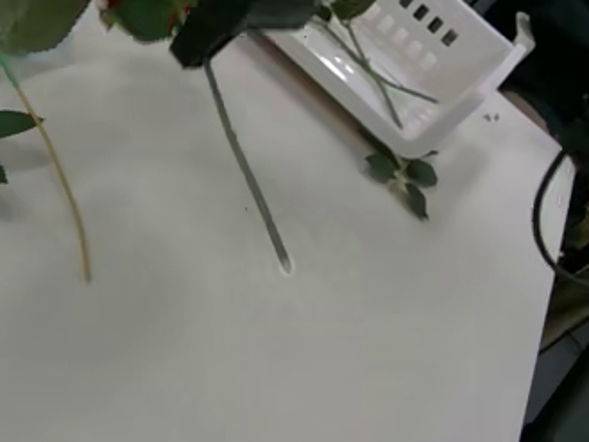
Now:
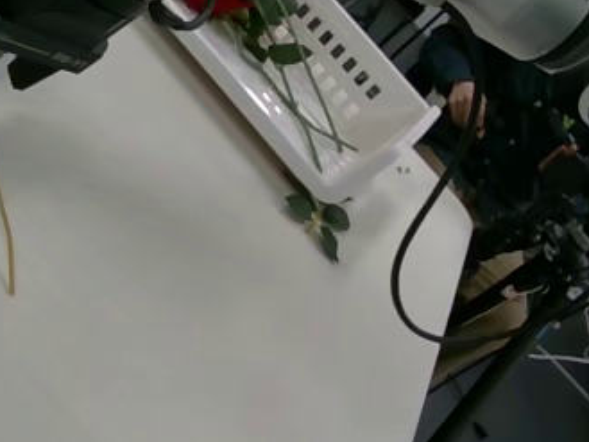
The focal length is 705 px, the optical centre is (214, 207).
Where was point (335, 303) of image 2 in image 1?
[429, 262]
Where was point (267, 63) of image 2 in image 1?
[333, 21]
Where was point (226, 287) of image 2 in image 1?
[310, 255]
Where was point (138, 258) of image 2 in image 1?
[215, 234]
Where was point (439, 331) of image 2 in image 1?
[547, 288]
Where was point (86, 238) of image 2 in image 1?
[159, 219]
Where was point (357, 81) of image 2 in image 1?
[431, 29]
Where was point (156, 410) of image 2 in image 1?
[246, 386]
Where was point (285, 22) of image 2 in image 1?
out of view
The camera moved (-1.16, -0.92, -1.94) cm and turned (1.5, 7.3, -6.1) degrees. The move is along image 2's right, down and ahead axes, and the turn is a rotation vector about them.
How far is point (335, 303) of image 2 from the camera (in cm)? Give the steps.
Match in image 1: (429, 262)
Lens distortion: small
With the camera's turn undone = (429, 262) rotated by (-1.5, -7.3, 6.1) degrees = (327, 296)
Disparity in x = 327 - 335 = -8 px, too small to triangulate
Estimated depth ~ 70.5 cm
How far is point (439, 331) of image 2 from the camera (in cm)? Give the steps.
Match in image 1: (547, 288)
Lens distortion: small
With the camera's turn undone = (547, 288) rotated by (-1.5, -7.3, 6.1) degrees = (433, 331)
Disparity in x = 433 - 439 = -6 px, too small to triangulate
Estimated depth ~ 81.8 cm
